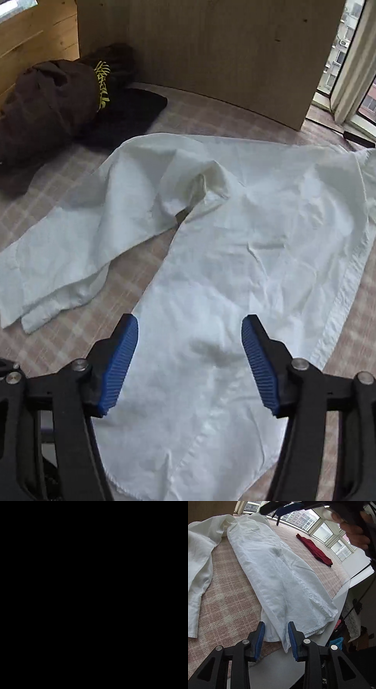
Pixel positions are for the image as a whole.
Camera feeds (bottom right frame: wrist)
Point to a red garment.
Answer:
(315, 550)

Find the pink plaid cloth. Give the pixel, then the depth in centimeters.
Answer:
[230, 606], 12.6 centimeters

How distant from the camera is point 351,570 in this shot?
52.23 inches

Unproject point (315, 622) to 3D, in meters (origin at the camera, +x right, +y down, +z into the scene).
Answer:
(0.070, 0.056, 0.175)

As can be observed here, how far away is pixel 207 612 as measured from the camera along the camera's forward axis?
100 mm

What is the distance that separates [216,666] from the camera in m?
0.037

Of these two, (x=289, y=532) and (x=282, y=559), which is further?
(x=289, y=532)

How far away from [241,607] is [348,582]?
3.720 ft

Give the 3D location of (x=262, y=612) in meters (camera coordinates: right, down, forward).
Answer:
(-0.030, 0.027, 0.139)

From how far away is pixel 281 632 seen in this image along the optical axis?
12.7cm

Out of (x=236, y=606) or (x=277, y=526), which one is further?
(x=277, y=526)

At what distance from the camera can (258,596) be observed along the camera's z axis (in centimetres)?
13.9

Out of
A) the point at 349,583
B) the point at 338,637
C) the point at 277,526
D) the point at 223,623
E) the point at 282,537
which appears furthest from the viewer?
the point at 349,583

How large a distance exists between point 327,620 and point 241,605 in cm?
19.6

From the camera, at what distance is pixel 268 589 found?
0.147 metres

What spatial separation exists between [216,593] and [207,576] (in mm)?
37

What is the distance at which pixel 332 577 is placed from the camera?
47.5cm

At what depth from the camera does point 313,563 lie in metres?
0.406

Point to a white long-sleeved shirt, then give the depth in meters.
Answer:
(278, 576), 0.173 meters

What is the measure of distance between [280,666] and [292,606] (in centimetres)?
11.1
